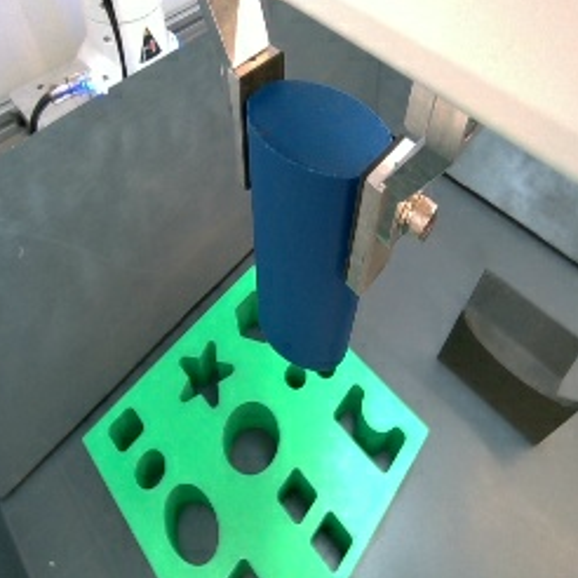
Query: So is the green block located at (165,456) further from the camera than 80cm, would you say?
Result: no
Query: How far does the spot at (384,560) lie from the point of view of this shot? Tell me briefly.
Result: From the viewpoint of this photo, the spot at (384,560) is 33.6cm away.
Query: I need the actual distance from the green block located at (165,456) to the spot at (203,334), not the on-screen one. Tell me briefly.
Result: From the green block located at (165,456) to the spot at (203,334) it is 9.9cm.
